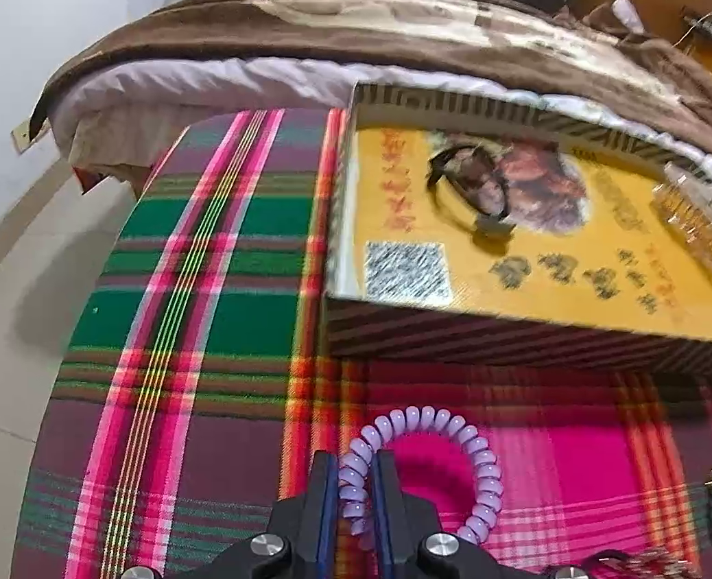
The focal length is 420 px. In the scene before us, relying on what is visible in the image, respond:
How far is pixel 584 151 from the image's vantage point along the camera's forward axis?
1.039 feet

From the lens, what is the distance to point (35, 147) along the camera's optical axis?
1.05 m

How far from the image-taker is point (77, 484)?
0.396ft

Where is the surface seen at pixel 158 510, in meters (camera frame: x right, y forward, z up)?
(-0.069, 0.119, -0.074)

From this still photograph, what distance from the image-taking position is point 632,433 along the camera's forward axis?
14.7 cm

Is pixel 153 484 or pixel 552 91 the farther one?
pixel 552 91

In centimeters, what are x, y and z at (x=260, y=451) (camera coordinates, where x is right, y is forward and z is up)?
(-3.4, 13.8, -5.6)

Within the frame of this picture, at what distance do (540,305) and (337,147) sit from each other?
0.18 meters

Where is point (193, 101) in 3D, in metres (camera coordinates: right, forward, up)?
(-0.234, 0.545, 0.284)

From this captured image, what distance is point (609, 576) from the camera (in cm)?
10.5

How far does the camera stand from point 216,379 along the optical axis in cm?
15.8

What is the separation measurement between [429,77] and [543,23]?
1.31 m

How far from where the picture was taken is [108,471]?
0.415 ft

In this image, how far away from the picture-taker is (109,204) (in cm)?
110.3

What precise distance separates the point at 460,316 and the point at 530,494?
0.07m

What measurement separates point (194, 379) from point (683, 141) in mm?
925

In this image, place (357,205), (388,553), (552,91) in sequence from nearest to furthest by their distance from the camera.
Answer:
(388,553), (357,205), (552,91)

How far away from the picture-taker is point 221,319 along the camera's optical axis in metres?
0.18

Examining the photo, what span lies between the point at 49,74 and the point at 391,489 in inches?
64.75

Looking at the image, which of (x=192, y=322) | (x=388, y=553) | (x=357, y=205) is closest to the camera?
(x=388, y=553)

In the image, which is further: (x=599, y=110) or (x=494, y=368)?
(x=599, y=110)

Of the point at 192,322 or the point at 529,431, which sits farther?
the point at 192,322

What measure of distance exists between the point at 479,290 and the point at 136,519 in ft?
0.57
